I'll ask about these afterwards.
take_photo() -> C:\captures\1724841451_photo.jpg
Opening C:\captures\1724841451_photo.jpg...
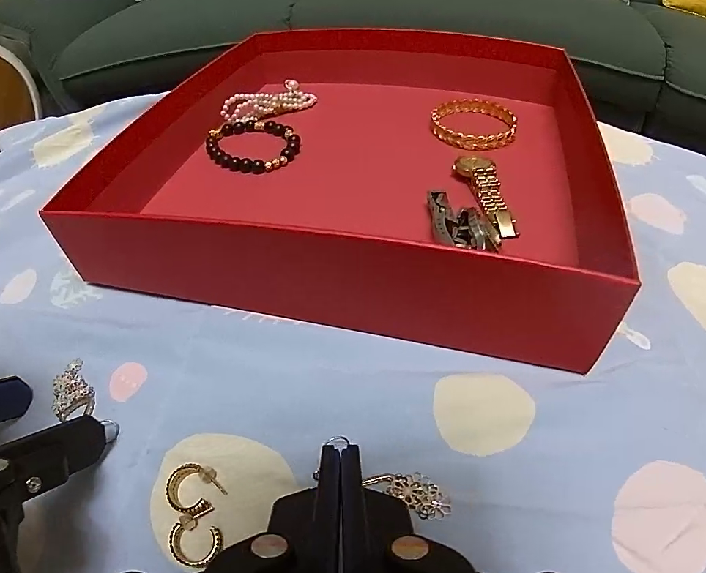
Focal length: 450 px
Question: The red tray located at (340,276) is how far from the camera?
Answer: 14.9 centimeters

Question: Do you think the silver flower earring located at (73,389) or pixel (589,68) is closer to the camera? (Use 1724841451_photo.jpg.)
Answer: the silver flower earring located at (73,389)

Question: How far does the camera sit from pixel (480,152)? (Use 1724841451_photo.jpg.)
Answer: 25.4 centimeters

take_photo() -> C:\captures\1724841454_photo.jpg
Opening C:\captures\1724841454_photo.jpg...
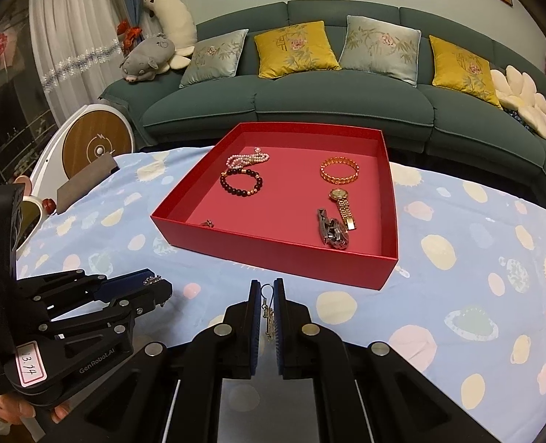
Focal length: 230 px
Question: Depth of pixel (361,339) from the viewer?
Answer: 15.4 centimeters

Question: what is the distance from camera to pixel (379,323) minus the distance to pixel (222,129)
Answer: -78.4 centimeters

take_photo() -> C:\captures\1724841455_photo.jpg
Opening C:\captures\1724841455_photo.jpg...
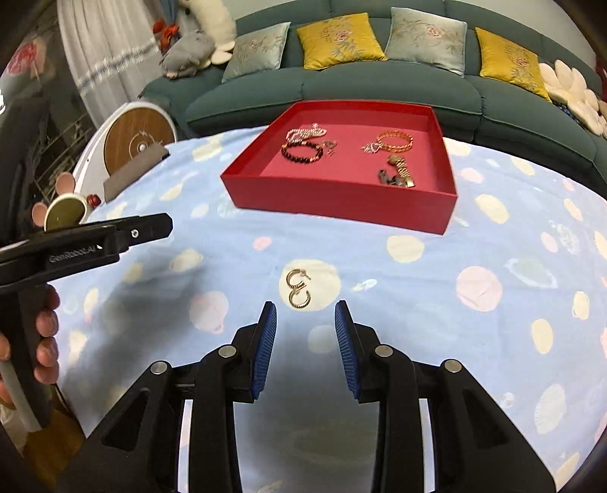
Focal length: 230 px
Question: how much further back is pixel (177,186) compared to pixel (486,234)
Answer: 14.3 centimeters

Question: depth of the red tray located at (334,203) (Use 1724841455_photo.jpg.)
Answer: 21.8 centimeters

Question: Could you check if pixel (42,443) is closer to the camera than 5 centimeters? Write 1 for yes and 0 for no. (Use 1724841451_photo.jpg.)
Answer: 0

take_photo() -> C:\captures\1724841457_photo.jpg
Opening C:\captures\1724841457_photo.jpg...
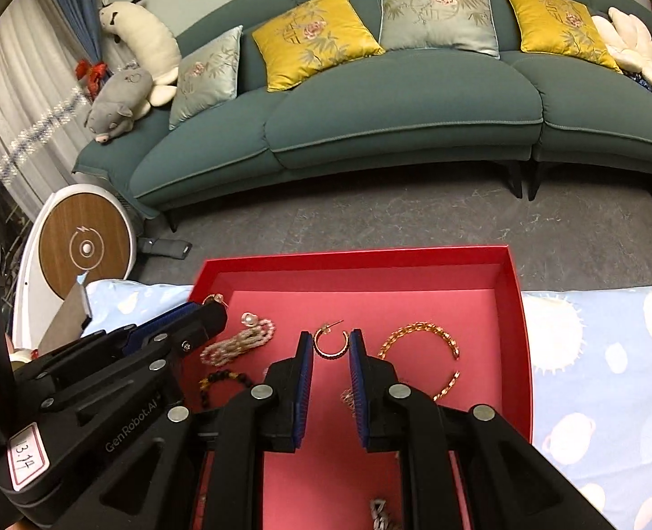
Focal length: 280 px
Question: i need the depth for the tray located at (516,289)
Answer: 13.1 centimeters

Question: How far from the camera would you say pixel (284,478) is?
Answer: 14.6 centimeters

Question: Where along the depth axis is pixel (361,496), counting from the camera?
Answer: 12.6 centimeters

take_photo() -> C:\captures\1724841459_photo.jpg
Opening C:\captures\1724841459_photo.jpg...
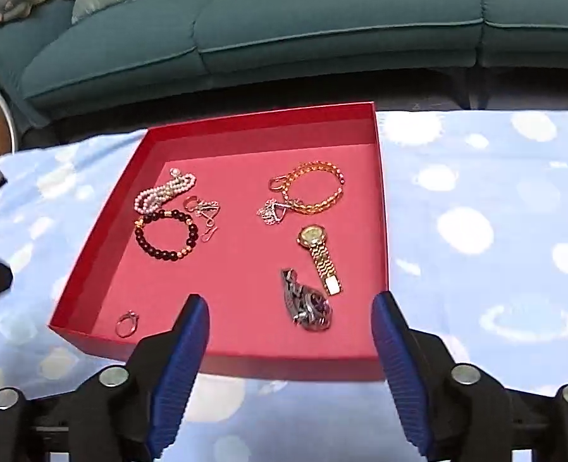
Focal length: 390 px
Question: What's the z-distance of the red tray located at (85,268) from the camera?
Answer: 29.6 centimeters

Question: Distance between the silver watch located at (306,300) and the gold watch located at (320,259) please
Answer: 4.5 centimeters

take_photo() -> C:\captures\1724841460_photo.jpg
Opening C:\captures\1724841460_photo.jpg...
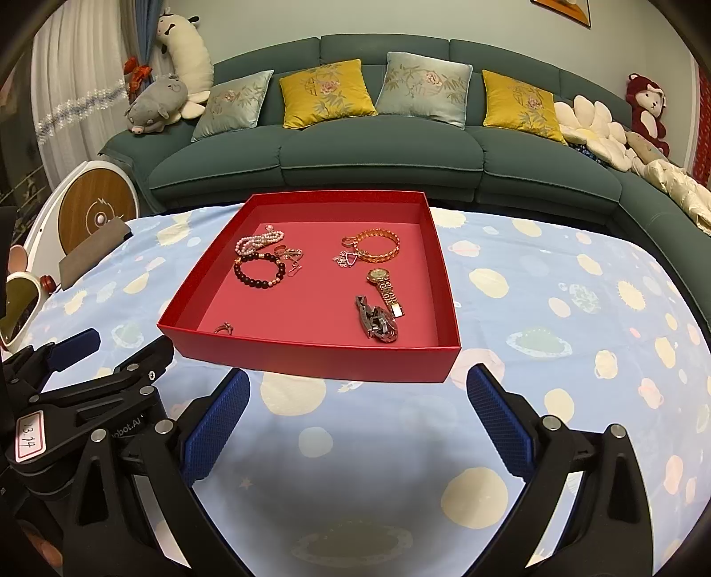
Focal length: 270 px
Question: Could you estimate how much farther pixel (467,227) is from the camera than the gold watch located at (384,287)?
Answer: 9.1 centimeters

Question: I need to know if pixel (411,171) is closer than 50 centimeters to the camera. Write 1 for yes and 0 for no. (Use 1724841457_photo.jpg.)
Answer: 0

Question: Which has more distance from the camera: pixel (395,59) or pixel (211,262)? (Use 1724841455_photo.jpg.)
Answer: pixel (395,59)

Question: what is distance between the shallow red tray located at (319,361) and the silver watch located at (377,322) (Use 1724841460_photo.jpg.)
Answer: 6.7 centimeters

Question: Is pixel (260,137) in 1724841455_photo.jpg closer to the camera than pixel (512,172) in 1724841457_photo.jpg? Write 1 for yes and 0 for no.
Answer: 1

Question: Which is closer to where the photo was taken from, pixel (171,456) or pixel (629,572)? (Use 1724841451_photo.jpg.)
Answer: pixel (629,572)

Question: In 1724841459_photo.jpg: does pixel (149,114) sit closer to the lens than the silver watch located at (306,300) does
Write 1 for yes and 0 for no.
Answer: 0

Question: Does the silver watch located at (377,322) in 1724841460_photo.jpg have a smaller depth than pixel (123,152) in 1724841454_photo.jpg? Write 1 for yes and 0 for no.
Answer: 1

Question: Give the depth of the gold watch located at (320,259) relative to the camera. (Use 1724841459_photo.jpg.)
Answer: 29.5 centimeters

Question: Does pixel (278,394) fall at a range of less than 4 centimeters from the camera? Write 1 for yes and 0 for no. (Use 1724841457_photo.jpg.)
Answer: 0

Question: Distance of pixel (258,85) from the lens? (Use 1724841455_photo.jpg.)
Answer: 87.6 centimeters

